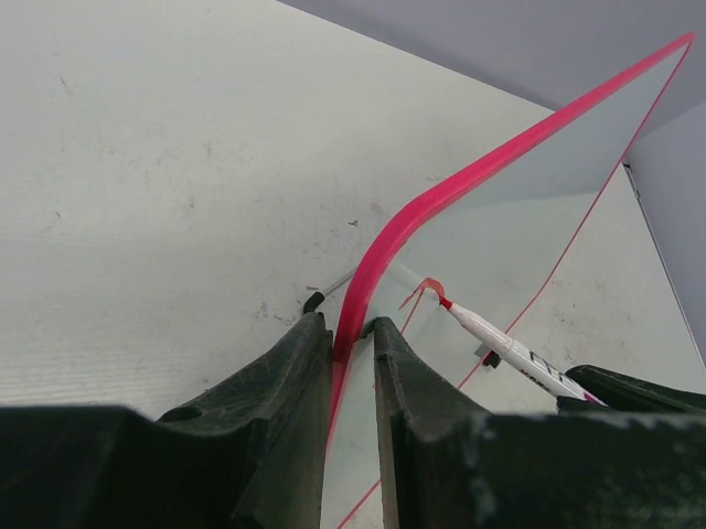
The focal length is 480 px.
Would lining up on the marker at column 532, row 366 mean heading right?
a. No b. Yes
b

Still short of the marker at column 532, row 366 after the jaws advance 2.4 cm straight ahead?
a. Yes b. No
b

